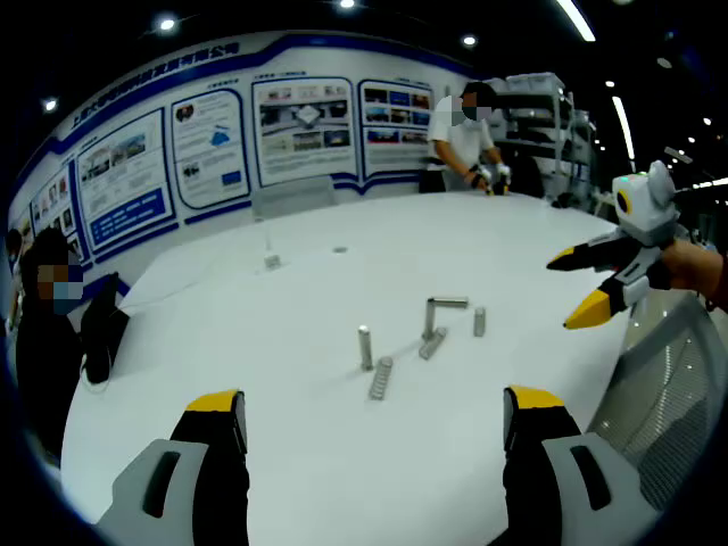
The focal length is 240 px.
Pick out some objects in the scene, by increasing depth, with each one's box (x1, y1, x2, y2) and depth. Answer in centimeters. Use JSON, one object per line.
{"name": "silver metal pin", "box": [358, 325, 373, 372], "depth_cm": 23.9}
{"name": "silver metal pin", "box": [419, 328, 447, 361], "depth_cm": 27.9}
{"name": "silver metal pin", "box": [422, 298, 436, 341], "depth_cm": 28.0}
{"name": "silver metal pin", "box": [473, 307, 486, 337], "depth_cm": 30.4}
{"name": "silver metal pin", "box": [431, 297, 469, 309], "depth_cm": 36.6}
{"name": "gray chair", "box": [251, 176, 337, 222], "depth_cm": 112.7}
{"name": "wall poster", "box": [172, 89, 249, 209], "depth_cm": 147.2}
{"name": "wall poster", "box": [253, 77, 357, 185], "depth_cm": 184.7}
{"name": "wall poster", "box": [358, 81, 435, 179], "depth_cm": 215.3}

